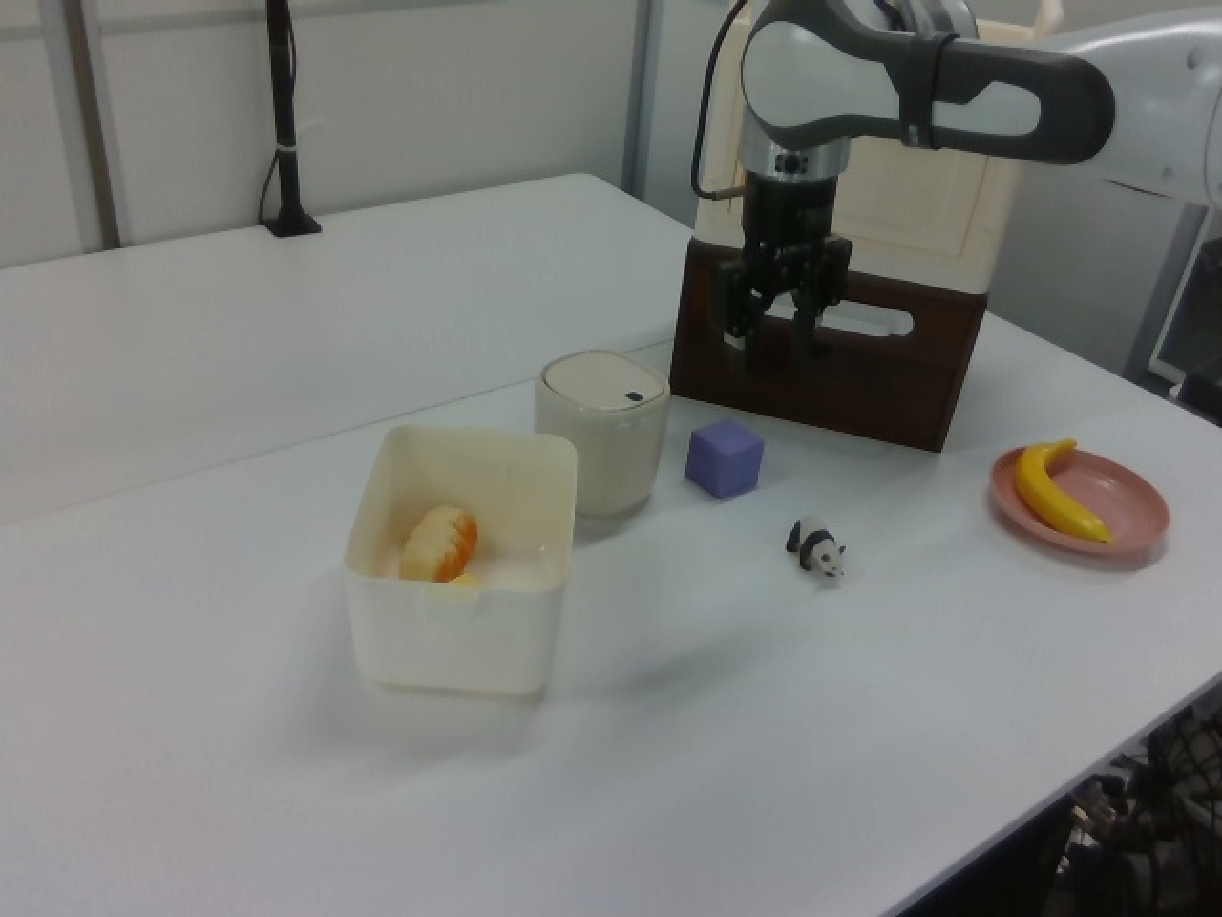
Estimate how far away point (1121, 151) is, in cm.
64.9
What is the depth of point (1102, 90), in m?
0.634
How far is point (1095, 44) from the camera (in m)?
0.645
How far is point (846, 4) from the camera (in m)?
0.745
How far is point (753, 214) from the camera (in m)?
0.937
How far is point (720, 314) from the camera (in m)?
0.976
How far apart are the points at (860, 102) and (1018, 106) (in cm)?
10.3
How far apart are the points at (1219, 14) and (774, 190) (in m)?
0.347
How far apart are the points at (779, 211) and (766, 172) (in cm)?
3.2
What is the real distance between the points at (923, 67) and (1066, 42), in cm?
8.0
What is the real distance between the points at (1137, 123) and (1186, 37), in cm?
5.0
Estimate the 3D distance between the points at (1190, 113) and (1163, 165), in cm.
3.1
